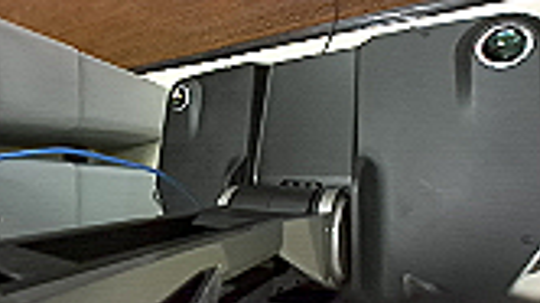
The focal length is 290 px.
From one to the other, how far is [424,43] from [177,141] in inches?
18.65

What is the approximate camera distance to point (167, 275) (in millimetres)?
168

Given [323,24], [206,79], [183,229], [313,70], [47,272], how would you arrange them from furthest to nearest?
[323,24], [206,79], [313,70], [183,229], [47,272]

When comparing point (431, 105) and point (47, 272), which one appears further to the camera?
point (431, 105)

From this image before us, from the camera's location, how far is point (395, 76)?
428mm

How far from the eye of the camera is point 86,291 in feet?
0.42

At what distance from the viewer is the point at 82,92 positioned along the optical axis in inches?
29.25

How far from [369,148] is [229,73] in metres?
0.31

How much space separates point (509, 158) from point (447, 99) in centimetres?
10.1

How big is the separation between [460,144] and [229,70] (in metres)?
0.41

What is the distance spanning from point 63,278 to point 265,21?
2.685 feet

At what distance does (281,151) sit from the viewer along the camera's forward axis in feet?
1.72

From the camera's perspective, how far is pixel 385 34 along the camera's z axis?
17.50 inches

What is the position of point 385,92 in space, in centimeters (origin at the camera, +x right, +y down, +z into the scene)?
(16.8, -8.5, 42.9)

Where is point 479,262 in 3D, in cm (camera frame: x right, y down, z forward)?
(25.4, 13.4, 35.6)

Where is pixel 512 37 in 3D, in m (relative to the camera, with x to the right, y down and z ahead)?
(0.295, -0.139, 0.360)

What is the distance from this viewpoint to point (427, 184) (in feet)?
1.27

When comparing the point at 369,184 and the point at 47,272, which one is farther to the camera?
the point at 369,184

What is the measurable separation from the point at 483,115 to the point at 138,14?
1135 mm

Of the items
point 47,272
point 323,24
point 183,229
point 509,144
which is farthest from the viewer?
point 323,24

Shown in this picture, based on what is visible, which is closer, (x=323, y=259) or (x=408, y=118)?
(x=323, y=259)

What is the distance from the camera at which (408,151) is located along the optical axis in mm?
402

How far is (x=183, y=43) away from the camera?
3.264 feet
